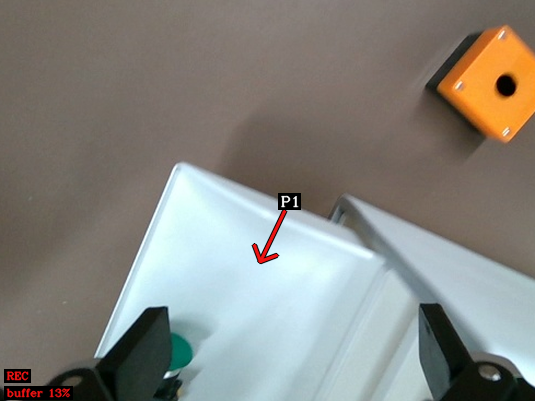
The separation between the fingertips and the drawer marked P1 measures 19.5 cm.
